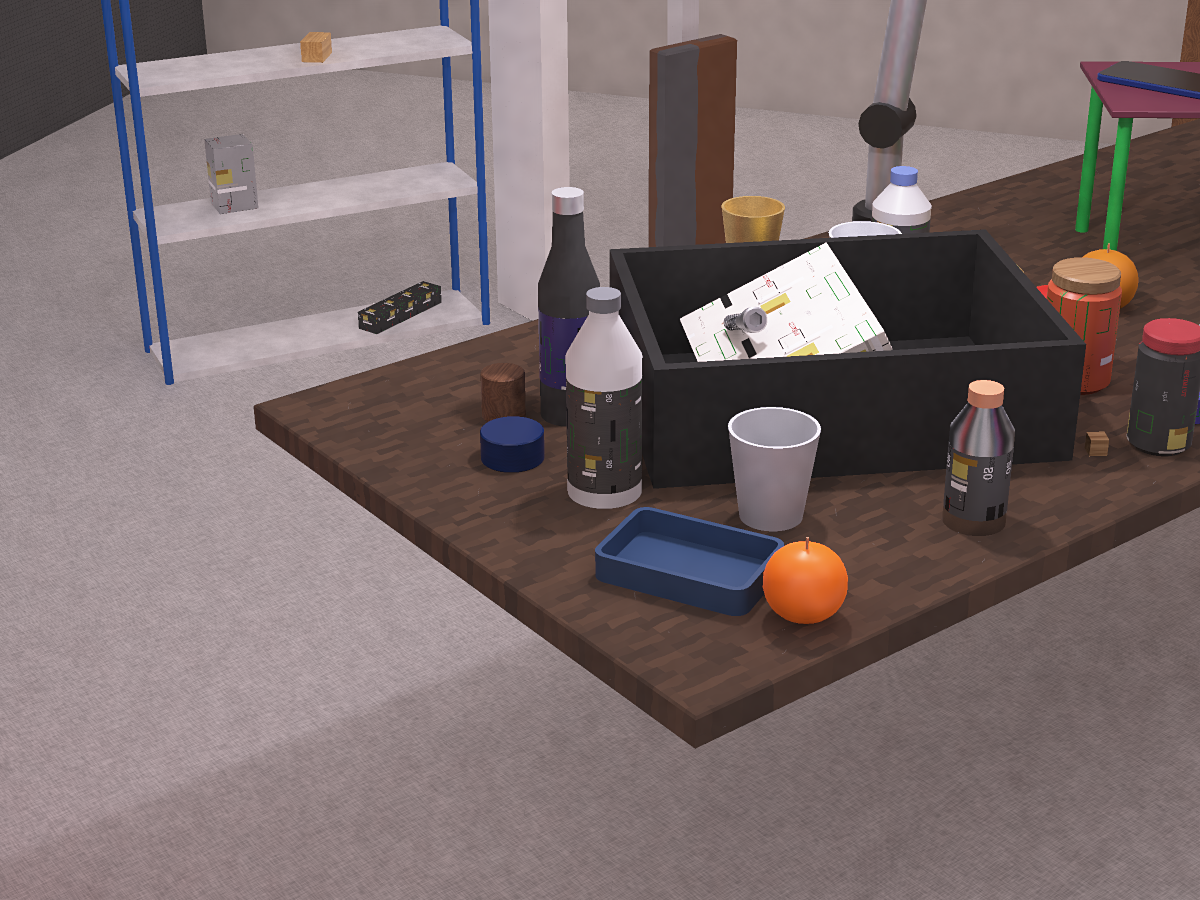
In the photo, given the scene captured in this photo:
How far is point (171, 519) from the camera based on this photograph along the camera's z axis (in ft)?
10.299

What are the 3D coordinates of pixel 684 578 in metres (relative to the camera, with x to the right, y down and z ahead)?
(0.069, 0.105, 1.568)

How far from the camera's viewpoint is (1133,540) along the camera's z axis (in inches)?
120.42

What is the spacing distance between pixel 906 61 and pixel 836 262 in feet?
1.429

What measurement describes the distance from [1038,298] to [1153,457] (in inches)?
7.36

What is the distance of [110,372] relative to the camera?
3.654 m

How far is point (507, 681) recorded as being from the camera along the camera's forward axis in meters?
2.713

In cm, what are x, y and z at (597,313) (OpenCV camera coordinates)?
(-0.2, -11.9, 165.9)

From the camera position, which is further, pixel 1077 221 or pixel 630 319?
pixel 1077 221

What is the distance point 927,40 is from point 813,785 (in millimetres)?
2880

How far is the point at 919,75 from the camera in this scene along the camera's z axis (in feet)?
16.217

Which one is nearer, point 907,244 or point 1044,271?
point 907,244

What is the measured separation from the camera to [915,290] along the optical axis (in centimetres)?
202.1

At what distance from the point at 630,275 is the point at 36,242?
2.715 meters

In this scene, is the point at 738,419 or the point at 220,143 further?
the point at 220,143

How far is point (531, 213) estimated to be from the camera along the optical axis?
374.6 centimetres

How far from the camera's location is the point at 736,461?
5.473 feet
